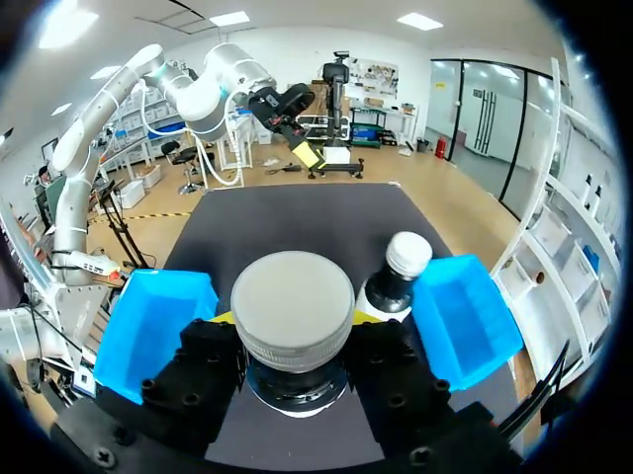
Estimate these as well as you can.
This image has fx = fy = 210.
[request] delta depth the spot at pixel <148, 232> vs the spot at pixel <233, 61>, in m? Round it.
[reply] 1.3 metres.
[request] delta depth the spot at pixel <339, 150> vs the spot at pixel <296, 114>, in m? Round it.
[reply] 2.0 metres.
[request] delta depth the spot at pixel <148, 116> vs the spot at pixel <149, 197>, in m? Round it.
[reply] 0.6 metres.
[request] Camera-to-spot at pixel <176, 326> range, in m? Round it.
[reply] I'd say 0.3 metres.
